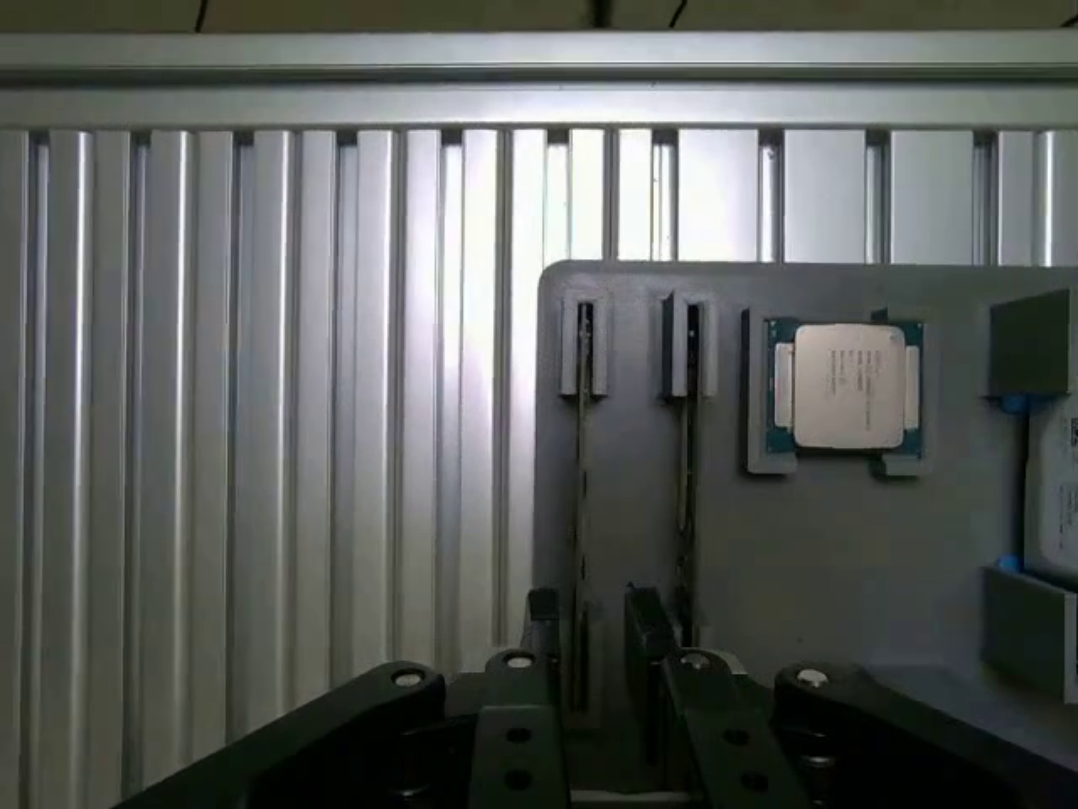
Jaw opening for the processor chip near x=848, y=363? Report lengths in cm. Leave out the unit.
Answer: 3.8
